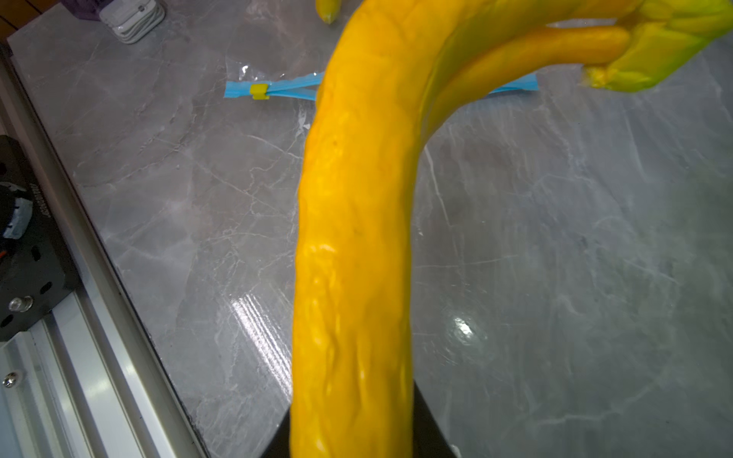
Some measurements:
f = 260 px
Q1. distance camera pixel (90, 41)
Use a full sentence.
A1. Pixel (90, 41) has a depth from the camera of 0.312 m.

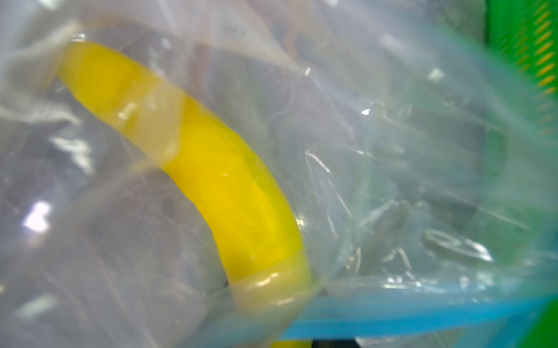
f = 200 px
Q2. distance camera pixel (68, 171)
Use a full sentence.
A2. Pixel (68, 171) has a depth from the camera of 0.120 m.

